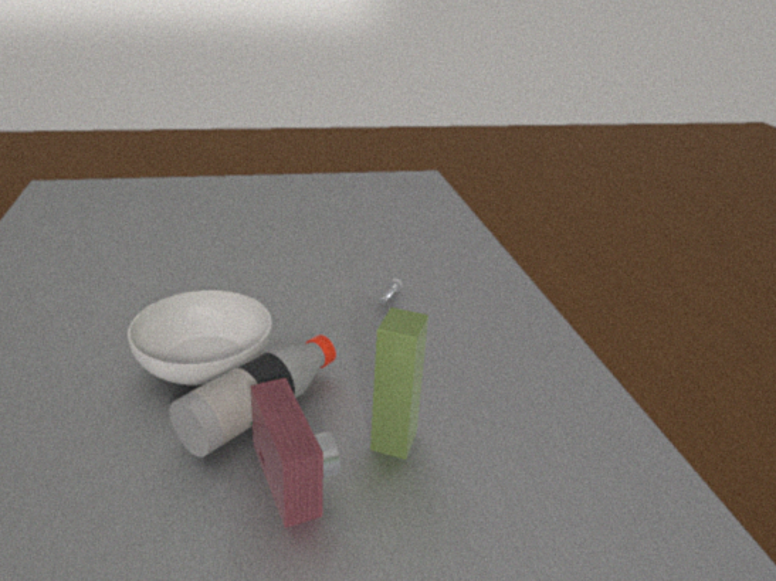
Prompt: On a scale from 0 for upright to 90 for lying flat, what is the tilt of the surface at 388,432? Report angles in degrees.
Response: roughly 0 deg

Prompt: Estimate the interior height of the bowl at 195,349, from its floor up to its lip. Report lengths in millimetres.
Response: roughly 40 mm

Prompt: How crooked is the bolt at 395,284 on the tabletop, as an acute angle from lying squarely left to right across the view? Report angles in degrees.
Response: roughly 68 deg

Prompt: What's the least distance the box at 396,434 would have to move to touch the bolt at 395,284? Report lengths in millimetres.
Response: roughly 201 mm

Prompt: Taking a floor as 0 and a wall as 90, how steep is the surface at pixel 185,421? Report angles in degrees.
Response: roughly 90 deg

